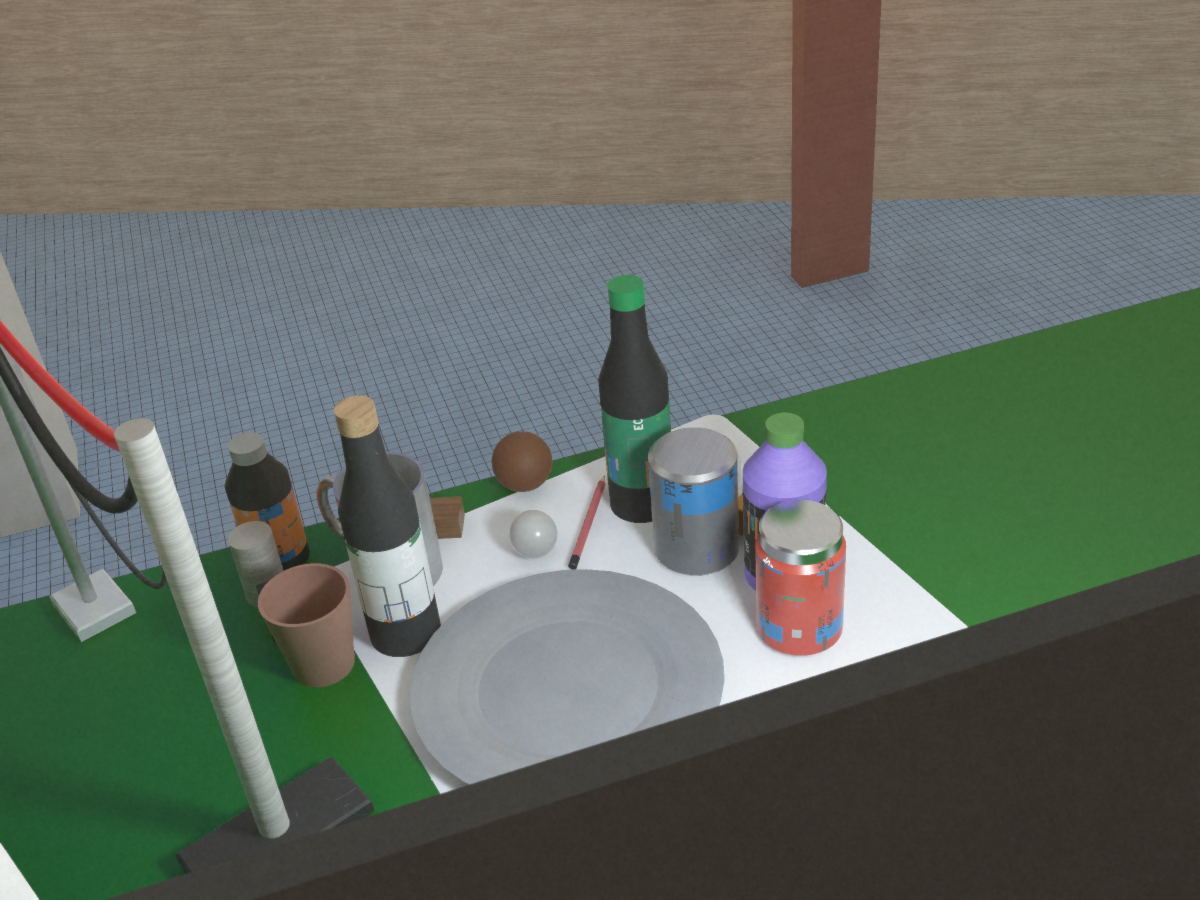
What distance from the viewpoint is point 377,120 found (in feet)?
11.953

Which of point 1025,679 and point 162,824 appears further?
point 162,824

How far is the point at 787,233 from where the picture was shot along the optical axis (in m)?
3.508

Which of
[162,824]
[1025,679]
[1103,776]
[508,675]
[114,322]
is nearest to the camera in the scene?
[1025,679]

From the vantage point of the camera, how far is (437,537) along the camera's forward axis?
1.236 m

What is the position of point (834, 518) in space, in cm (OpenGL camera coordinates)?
(17.9, -5.2, -104.7)

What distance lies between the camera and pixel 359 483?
1.029 meters

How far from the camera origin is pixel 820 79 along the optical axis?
9.783 feet

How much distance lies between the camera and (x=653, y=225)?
3.600 metres

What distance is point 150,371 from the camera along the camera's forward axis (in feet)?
10.568

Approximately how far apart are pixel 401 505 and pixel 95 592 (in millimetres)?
330

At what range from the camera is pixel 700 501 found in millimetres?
1117

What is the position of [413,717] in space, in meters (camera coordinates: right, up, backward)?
(-0.143, -0.205, -1.050)

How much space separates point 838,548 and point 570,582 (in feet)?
0.799

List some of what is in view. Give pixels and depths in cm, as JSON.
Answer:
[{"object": "jar", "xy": [800, 577], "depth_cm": 103.1}, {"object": "plate", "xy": [559, 670], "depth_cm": 109.1}]

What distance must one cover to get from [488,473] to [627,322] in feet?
5.603

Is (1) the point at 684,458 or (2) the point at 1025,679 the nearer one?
(2) the point at 1025,679

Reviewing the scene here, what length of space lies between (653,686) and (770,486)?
0.596ft
